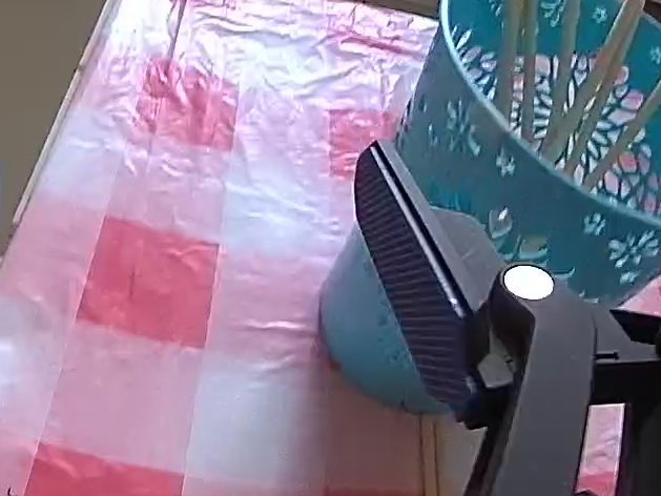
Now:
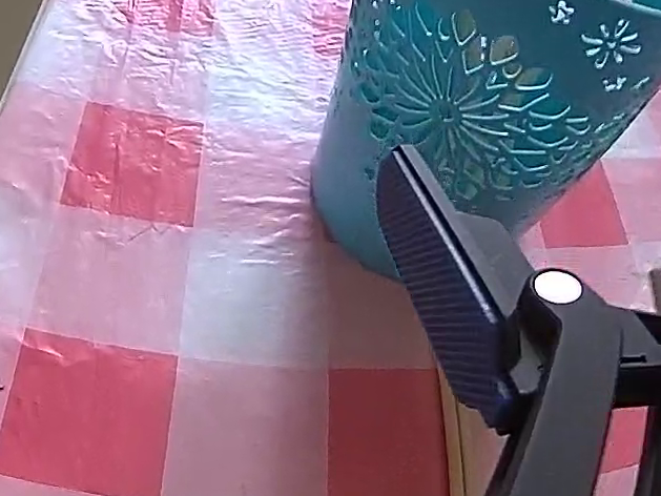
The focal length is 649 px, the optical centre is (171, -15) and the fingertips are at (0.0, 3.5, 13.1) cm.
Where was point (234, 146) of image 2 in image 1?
[247, 269]
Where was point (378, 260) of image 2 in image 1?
[378, 387]
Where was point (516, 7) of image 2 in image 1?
[553, 212]
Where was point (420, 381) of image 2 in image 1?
out of view
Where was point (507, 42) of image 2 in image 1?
[540, 241]
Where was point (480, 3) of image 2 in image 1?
[520, 203]
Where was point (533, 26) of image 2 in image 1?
[566, 231]
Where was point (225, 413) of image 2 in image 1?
out of view
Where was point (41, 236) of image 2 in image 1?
[56, 352]
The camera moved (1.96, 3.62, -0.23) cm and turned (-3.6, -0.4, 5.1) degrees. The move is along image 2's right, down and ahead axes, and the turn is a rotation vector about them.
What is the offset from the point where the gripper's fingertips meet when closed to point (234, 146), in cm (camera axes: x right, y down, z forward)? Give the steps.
Same point in image 1: (247, 269)
Lens distortion: too large to triangulate
Estimated depth ≈ 28.6 cm
Right of the camera ≈ 2.9 cm
Down from the camera ≈ 7.3 cm
Offset = (right, down, depth) - fingertips = (2.9, 7.3, 28.6) - (0.0, 3.5, 13.1) = (2.9, 3.8, 15.5) cm
Is that point where the fingertips would close? no
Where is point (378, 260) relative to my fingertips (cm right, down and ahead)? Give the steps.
Same point in image 1: (378, 387)
Lens distortion: too large to triangulate
Estimated depth ≈ 23.4 cm
Right of the camera ≈ 8.3 cm
Down from the camera ≈ 11.0 cm
Offset = (right, down, depth) - fingertips = (8.3, 11.0, 23.4) - (0.0, 3.5, 13.1) = (8.3, 7.5, 10.3) cm
Is that point where the fingertips would close? no
